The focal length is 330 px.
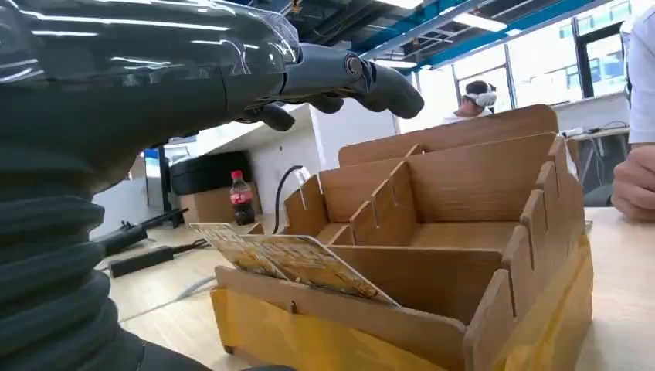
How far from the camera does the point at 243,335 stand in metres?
0.210

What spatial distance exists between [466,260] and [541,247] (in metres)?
0.039

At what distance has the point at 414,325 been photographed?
0.370 ft

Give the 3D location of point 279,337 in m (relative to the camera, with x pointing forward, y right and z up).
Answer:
(0.177, -0.029, -0.081)

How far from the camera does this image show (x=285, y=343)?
0.571 feet

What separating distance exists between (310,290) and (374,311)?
37 millimetres

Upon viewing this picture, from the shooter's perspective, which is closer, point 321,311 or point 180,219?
point 321,311

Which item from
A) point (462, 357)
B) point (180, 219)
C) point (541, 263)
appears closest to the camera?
point (462, 357)

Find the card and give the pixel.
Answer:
[297, 263]

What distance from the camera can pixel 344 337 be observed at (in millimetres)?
139

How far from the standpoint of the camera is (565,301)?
0.156 m

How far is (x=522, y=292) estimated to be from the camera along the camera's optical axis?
12.3cm

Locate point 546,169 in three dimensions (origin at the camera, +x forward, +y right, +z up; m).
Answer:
(0.154, 0.100, 0.008)

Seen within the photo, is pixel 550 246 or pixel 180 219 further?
pixel 180 219

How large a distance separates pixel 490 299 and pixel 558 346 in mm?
74

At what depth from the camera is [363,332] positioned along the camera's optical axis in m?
0.131

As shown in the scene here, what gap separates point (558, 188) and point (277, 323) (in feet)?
0.518

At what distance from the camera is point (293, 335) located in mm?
167
